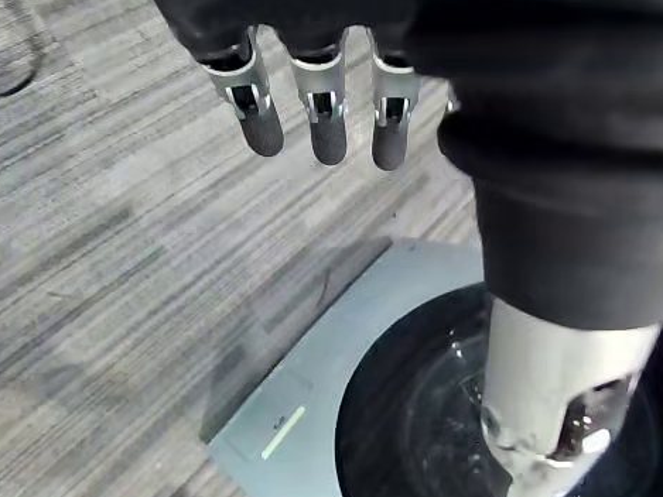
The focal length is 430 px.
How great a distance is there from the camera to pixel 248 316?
2.326 feet

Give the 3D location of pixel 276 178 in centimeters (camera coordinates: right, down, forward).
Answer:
(-9.1, -11.5, 71.3)

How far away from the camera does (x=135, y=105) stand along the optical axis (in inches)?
22.95

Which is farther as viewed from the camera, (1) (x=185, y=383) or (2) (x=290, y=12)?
(1) (x=185, y=383)

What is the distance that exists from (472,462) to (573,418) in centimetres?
46.2

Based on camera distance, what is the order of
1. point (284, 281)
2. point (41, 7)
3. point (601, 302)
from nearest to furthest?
point (601, 302) → point (41, 7) → point (284, 281)

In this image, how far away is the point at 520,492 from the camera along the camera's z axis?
8.3cm

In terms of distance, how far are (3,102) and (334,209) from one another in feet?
1.55

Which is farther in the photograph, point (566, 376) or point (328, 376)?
point (328, 376)

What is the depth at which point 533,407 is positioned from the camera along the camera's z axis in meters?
0.07

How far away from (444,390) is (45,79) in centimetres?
61.3

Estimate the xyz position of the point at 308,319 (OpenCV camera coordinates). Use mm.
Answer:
(-43, 133, 792)

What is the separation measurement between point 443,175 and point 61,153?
0.71m

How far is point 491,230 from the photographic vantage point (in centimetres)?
6.4

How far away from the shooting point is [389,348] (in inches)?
25.88

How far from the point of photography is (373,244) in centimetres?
86.8

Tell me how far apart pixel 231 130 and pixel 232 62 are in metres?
0.56

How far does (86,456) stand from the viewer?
0.60m

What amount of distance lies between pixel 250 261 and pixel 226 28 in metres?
0.64

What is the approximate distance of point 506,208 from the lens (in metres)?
0.06

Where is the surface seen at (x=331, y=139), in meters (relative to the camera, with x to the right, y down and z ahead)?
(0.000, -0.046, 0.178)

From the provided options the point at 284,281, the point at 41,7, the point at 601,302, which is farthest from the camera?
the point at 284,281
